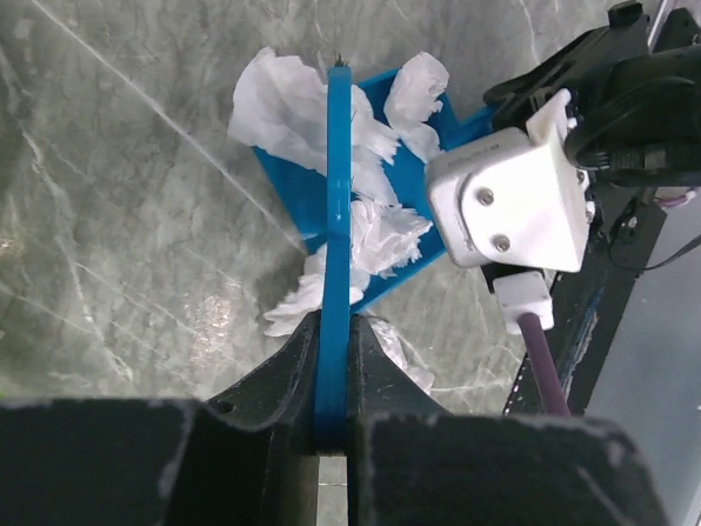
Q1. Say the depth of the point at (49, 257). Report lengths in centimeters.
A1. 21.2 centimeters, roughly.

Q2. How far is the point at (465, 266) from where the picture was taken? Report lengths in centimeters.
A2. It's 17.9 centimeters away.

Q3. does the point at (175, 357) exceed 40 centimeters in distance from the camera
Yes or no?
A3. No.

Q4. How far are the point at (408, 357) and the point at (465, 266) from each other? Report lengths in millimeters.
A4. I get 165 millimeters.

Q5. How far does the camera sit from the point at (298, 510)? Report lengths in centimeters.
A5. Estimated at 7.0 centimeters.

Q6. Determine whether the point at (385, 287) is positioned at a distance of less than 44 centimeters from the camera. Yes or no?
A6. Yes.

